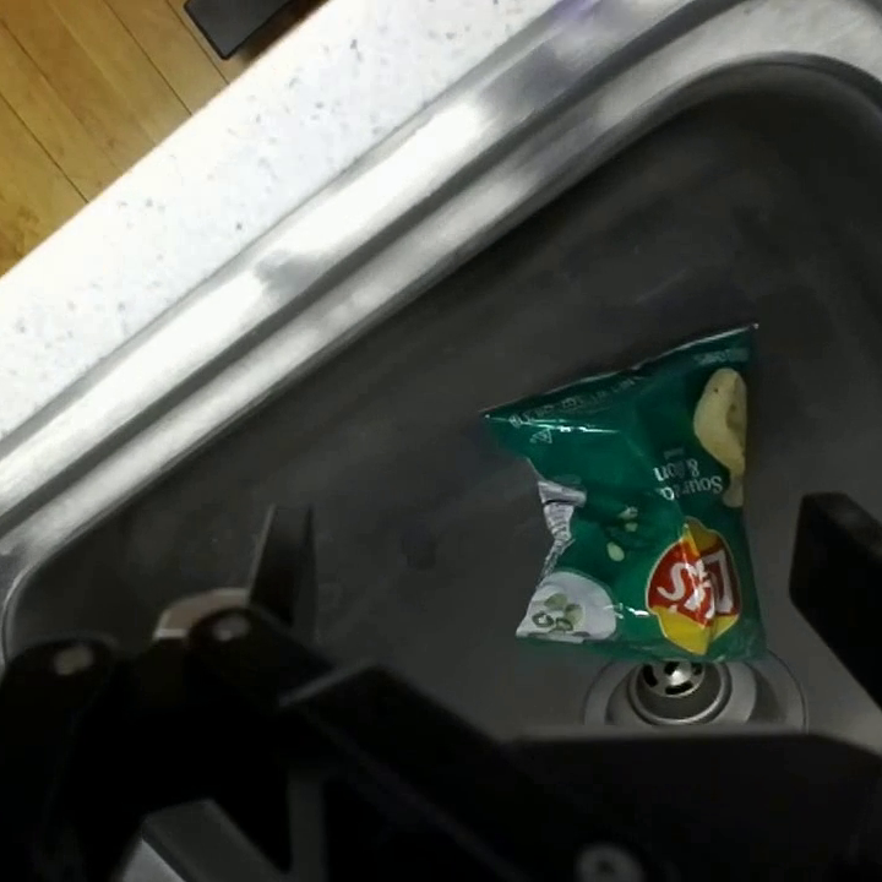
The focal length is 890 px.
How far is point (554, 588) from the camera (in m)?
0.366
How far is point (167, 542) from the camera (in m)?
0.436
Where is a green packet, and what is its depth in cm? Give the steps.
Location: (630, 439)
Endpoints: (619, 371), (628, 654)
Apparent size = √((628 - 619)² + (654 - 371)²) = 283 px
Actual size ≈ 11.6 cm
Depth = focal length × actual size / apparent size = 890 × 11.6 / 283 = 36.5 cm
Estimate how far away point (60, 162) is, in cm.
112.1
